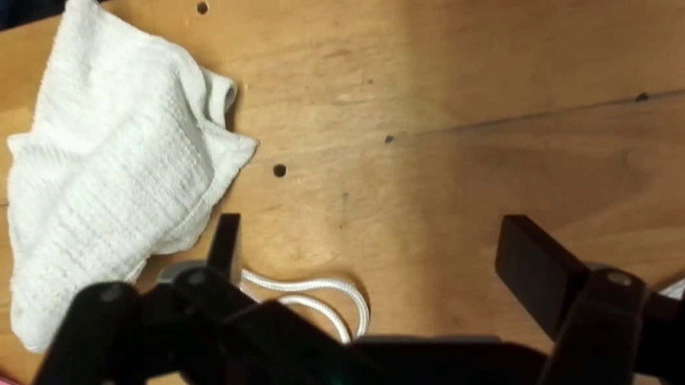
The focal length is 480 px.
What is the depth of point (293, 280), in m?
0.333
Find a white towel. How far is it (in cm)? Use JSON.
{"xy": [129, 157], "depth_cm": 29.3}
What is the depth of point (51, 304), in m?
0.278
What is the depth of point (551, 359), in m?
0.080
